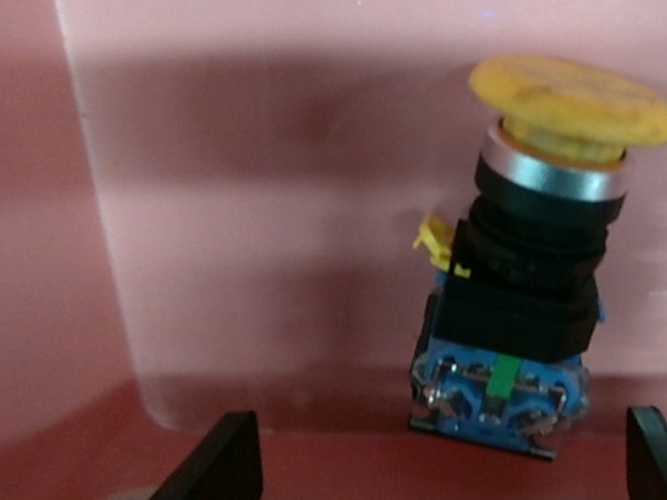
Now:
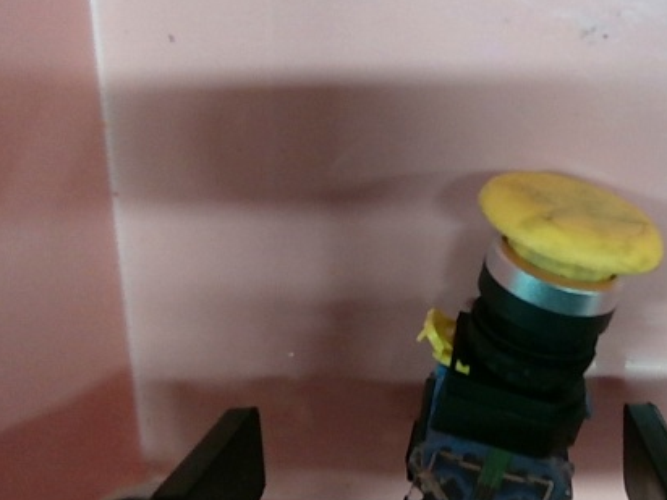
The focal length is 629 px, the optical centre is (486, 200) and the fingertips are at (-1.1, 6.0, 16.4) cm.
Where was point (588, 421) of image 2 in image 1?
[601, 325]
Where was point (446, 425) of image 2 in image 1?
[448, 333]
